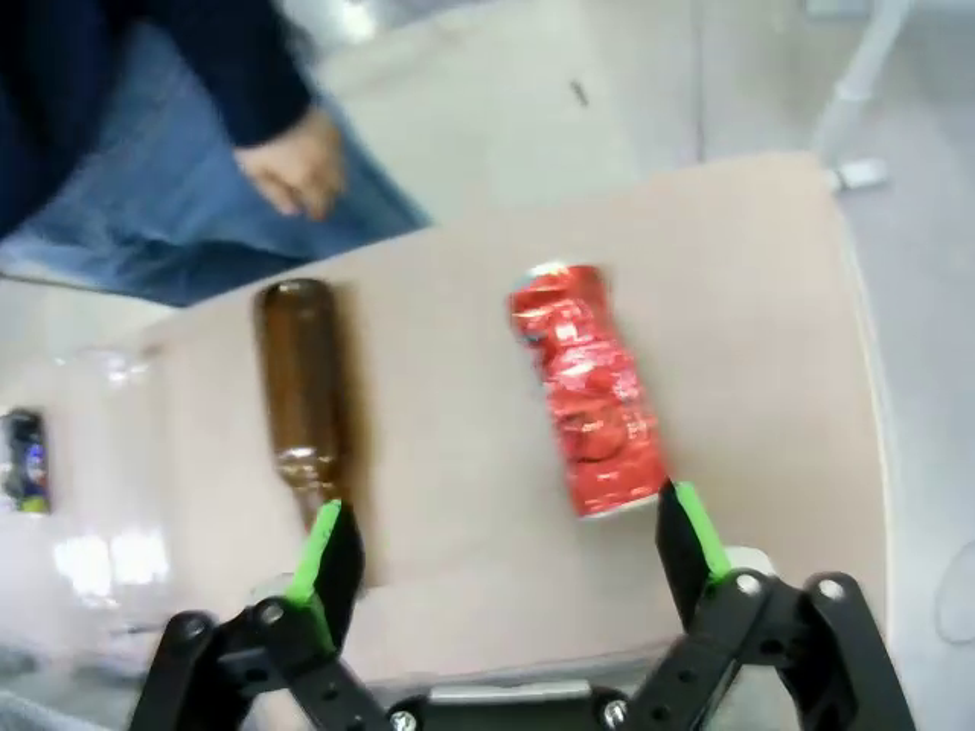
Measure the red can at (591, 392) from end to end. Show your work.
Actual size ≈ 12.6 cm
Edge pixels: (550, 264), (629, 507)
Apparent size = √((629 − 550)² + (507 − 264)²) = 256 px
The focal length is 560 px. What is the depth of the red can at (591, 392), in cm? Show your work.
Distance from the camera = focal length × actual size / apparent size = 560 × 12.6 / 256 = 27.6 cm
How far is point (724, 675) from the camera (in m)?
0.07
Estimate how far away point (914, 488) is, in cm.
92.5
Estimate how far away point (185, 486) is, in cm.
37.9
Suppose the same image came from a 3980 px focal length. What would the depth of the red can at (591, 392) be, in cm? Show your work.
Distance from the camera = focal length × actual size / apparent size = 3980 × 12.6 / 256 = 195.9 cm
